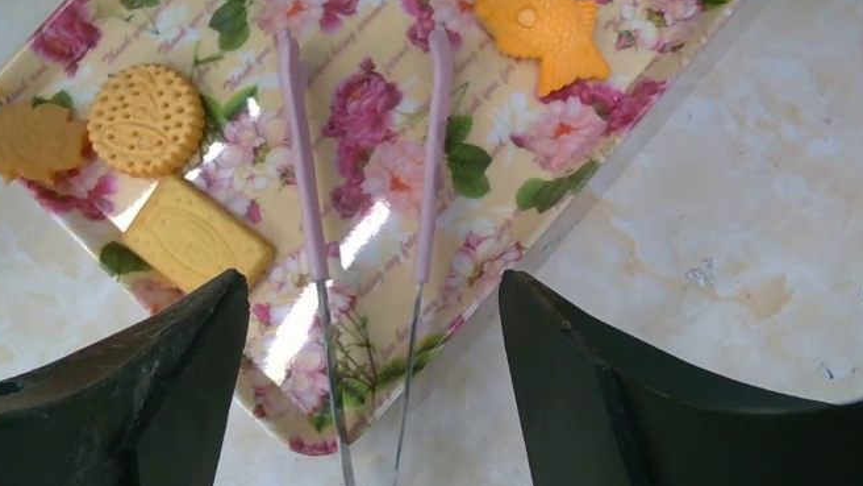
<question>So in this frame, is the brown snack at x=146, y=125 off to the right or the left of the gripper?</question>
<answer>left</answer>
<question>Which way should the gripper move sideways to get away from the orange snack at x=533, y=15, left or right?</question>
<answer>left</answer>
<question>Within the camera frame, is the orange snack at x=533, y=15 situated up or down from the brown snack at x=146, y=125?</question>
<answer>up</answer>
